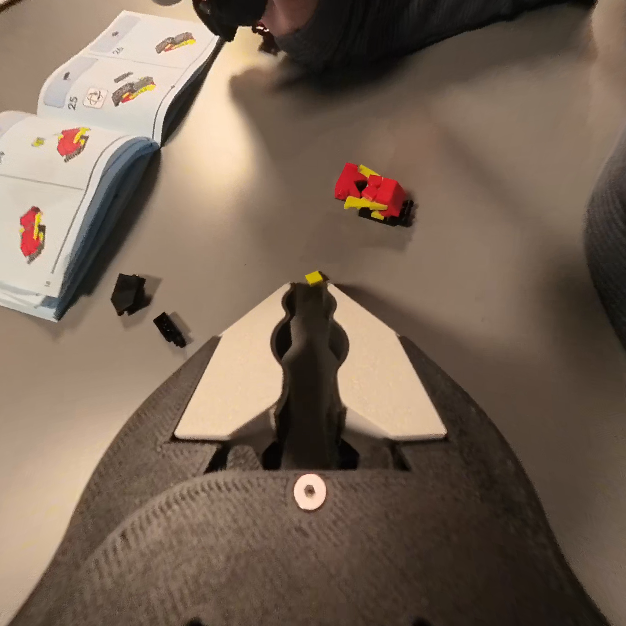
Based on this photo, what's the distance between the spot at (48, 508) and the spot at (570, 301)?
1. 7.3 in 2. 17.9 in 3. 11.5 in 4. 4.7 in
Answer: 3
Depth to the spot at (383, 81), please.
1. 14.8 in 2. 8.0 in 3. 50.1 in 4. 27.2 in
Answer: 2
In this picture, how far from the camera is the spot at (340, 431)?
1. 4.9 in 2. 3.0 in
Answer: 2
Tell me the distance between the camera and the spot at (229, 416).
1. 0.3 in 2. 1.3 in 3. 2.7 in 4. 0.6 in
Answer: 3
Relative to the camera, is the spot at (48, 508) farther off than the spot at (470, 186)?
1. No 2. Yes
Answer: 1
